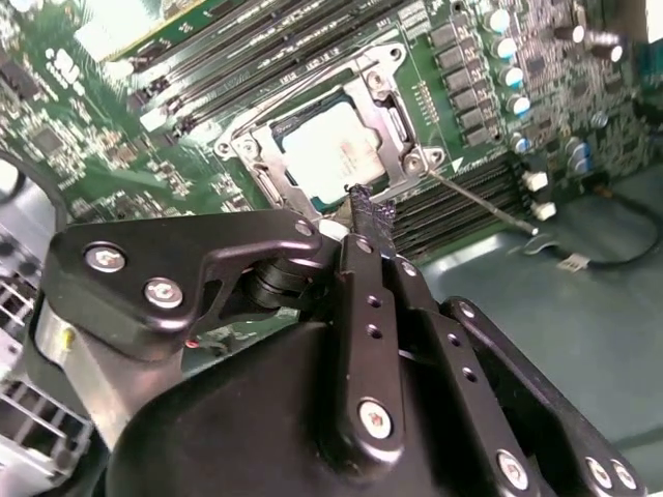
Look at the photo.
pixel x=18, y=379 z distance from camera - 8.7 inches
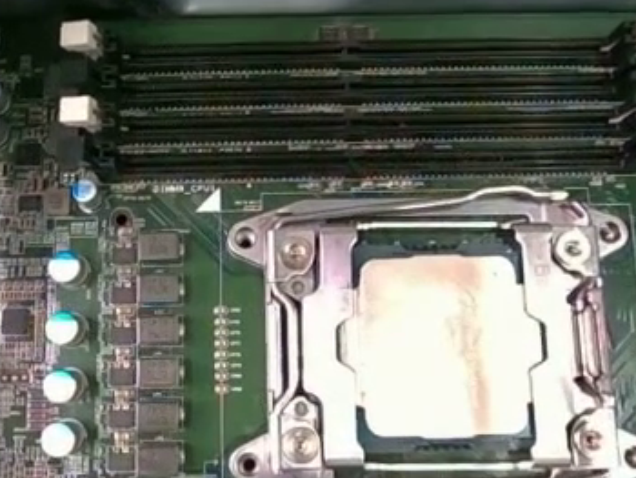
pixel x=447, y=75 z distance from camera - 7.7 inches
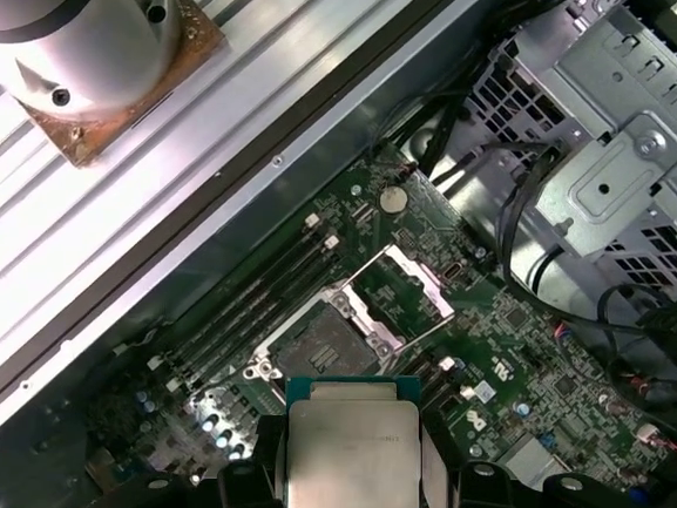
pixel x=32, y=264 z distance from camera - 14.0 inches
